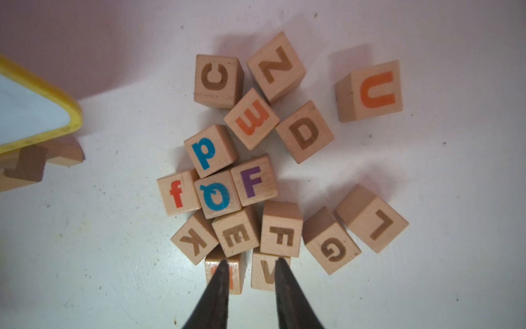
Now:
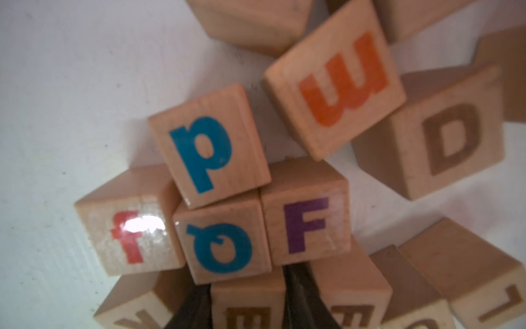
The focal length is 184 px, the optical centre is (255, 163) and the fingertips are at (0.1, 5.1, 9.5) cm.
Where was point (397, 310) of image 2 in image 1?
[313, 234]
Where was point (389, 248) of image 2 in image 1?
[322, 208]
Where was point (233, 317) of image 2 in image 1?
[227, 236]
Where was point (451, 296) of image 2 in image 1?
[344, 222]
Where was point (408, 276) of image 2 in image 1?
[324, 217]
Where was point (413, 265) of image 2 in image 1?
[331, 213]
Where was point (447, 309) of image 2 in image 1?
[341, 230]
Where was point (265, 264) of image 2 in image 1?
[237, 204]
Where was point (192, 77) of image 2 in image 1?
[202, 124]
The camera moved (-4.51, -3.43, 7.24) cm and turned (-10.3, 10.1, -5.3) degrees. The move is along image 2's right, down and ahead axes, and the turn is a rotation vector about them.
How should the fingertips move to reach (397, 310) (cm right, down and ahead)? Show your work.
In image 1: (313, 234)
Lens distortion: small
Without the rotation = (313, 234) rotated by (10.3, -10.1, 5.3) degrees = (272, 199)
Shift in x = 272 - 397 = -125 px
Pixels from centre = 272 - 255 = 17 px
Depth = (focal length * move right - pixels from centre * move ahead) / shift = (184 * (-4.51) - 17 * 7.24) / (-125) = (-829.84 - 123.08) / (-125) = -952.92 / (-125) = 7.6 cm
Right of the camera: about 5.9 cm
Down from the camera: about 5.7 cm
Offset = (right, down, depth) - fingertips = (5.9, 5.7, 7.6) - (0.1, 5.1, 9.5) = (5.8, 0.6, -1.9) cm
Between the fingers? no
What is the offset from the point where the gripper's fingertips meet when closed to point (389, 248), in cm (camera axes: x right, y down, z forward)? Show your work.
In image 1: (322, 208)
Lens distortion: small
Without the rotation = (322, 208) rotated by (10.3, -10.1, 5.3) degrees = (283, 177)
Shift in x = 283 - 389 = -106 px
Pixels from centre = 283 - 255 = 28 px
Depth = (focal length * move right - pixels from centre * move ahead) / shift = (184 * (-4.51) - 28 * 7.24) / (-106) = (-829.84 - 202.72) / (-106) = -1032.56 / (-106) = 9.7 cm
Right of the camera: about 7.1 cm
Down from the camera: about 4.2 cm
Offset = (right, down, depth) - fingertips = (7.1, 4.2, 9.7) - (0.1, 5.1, 9.5) = (7.0, -0.9, 0.2) cm
Between the fingers? no
